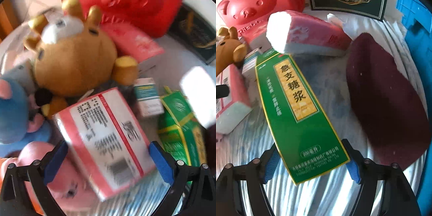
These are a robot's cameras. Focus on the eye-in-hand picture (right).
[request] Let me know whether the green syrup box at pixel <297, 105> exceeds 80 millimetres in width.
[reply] No.
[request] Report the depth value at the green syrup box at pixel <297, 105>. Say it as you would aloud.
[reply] One hundred millimetres.
